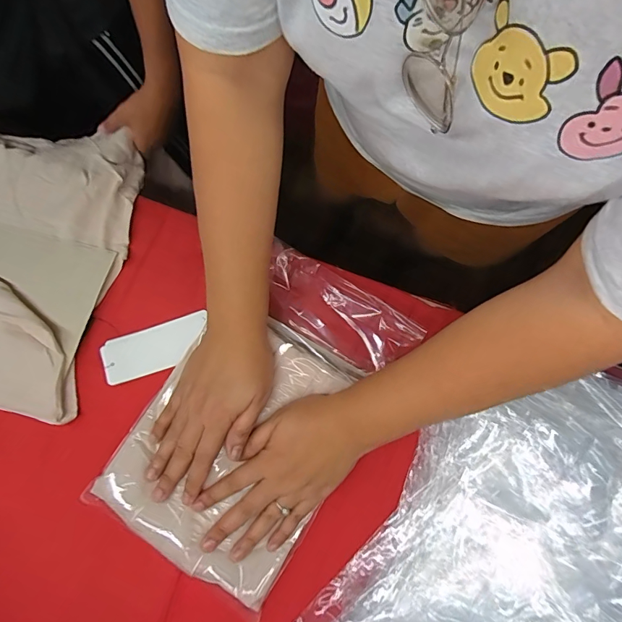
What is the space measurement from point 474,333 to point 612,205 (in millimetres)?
118

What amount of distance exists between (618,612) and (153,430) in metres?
0.475

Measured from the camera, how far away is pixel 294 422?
40.0 cm

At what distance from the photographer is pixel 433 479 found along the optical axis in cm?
42.1

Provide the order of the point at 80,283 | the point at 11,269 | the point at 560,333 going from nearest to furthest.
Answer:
the point at 560,333 → the point at 11,269 → the point at 80,283

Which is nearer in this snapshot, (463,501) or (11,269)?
(463,501)

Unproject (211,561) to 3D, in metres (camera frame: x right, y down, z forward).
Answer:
(-0.097, 0.245, 0.400)

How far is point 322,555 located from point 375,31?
453 millimetres

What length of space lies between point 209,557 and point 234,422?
133mm

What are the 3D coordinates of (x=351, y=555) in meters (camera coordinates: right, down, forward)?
(0.041, 0.248, 0.414)

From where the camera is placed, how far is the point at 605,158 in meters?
0.207

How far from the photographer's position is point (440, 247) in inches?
28.64

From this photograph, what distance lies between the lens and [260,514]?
41.0cm

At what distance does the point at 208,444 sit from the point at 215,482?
1.83 inches

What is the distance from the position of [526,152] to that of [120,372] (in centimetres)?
44.1

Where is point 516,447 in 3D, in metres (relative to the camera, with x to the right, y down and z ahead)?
(0.201, 0.134, 0.399)

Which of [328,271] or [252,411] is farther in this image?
[328,271]

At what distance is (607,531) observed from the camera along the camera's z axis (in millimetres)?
382

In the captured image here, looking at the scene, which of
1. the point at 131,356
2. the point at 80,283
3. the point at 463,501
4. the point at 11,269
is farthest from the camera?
the point at 80,283

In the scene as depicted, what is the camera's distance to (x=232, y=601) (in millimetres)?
410

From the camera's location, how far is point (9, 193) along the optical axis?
524 millimetres

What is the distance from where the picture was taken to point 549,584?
39.0 centimetres
